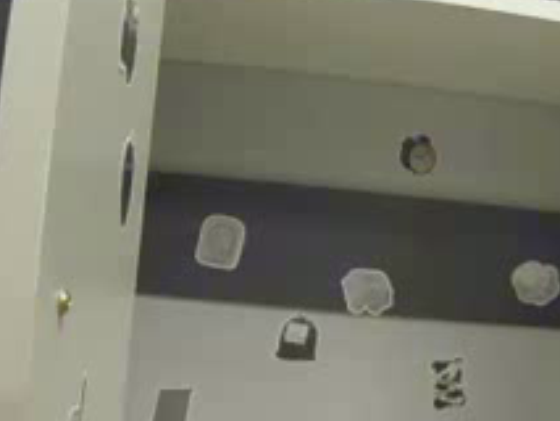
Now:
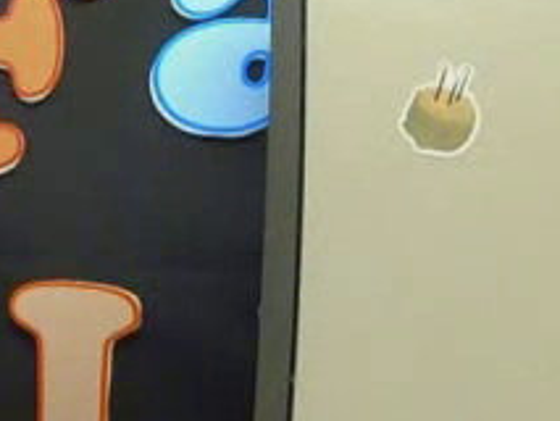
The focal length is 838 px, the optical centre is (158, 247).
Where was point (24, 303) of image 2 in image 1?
out of view
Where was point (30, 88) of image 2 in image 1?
out of view
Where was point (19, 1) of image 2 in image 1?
out of view
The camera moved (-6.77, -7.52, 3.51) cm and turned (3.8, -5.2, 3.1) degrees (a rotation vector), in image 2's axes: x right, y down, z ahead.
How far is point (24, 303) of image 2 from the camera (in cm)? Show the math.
Match in image 1: out of view, so can't triangulate
Depth by eye ≈ 92.5 cm
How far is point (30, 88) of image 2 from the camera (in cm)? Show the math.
Match in image 1: out of view, so can't triangulate
Depth by eye ≈ 95.4 cm
